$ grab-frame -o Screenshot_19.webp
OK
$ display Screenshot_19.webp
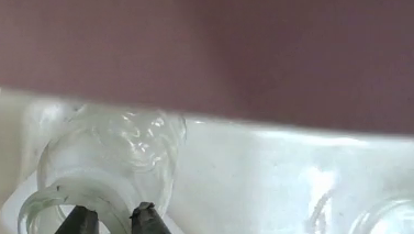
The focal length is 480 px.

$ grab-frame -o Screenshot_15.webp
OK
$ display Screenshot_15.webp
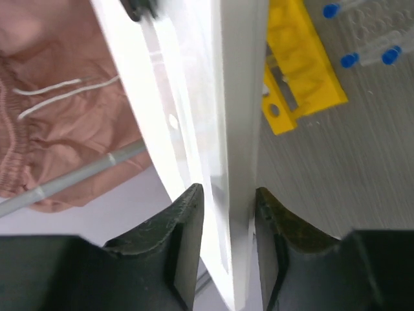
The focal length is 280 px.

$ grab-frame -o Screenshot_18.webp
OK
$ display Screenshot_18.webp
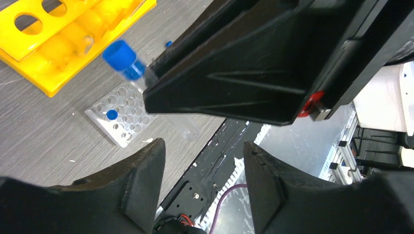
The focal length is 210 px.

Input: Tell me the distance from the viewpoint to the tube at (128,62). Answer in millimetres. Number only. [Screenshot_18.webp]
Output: 92
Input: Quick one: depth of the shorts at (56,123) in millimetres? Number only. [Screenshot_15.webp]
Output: 485
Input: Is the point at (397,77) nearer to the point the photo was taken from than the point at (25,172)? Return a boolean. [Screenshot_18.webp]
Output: false
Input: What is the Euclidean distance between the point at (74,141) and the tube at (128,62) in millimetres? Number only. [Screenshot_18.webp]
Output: 278
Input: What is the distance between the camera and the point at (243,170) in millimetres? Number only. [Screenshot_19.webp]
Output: 254
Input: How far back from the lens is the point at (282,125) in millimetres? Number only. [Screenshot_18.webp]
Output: 119
